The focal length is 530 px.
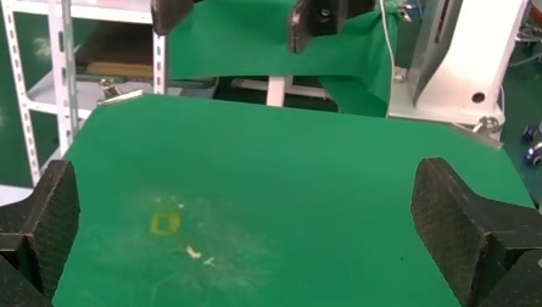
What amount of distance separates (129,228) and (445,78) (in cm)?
157.0

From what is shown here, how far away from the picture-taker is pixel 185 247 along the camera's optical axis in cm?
52.8

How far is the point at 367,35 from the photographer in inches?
50.69

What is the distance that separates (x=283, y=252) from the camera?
0.542 metres

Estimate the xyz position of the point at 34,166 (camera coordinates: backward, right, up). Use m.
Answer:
(-1.676, -0.782, -0.043)

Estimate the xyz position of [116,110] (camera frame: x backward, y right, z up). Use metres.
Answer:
(-0.716, -0.215, 0.060)

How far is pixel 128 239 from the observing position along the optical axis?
20.63 inches

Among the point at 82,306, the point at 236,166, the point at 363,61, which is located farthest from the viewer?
the point at 363,61

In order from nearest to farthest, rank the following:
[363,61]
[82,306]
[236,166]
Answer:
[82,306] → [236,166] → [363,61]

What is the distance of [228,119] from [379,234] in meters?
0.266

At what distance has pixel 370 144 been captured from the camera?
726mm

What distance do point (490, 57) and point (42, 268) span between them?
1.902 m

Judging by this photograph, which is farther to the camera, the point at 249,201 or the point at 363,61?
the point at 363,61

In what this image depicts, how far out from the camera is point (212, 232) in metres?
0.550

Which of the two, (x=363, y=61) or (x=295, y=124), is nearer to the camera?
(x=295, y=124)

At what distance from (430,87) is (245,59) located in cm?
85.5

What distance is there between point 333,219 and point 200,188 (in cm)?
15.2

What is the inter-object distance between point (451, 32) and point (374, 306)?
1.486 meters

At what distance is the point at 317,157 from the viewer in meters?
0.684

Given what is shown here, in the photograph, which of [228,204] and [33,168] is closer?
[228,204]

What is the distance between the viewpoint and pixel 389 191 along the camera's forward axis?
0.645 metres

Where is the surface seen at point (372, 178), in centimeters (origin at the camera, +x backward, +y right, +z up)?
(-66.2, 12.0, -3.0)

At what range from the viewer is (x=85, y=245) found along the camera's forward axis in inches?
20.06
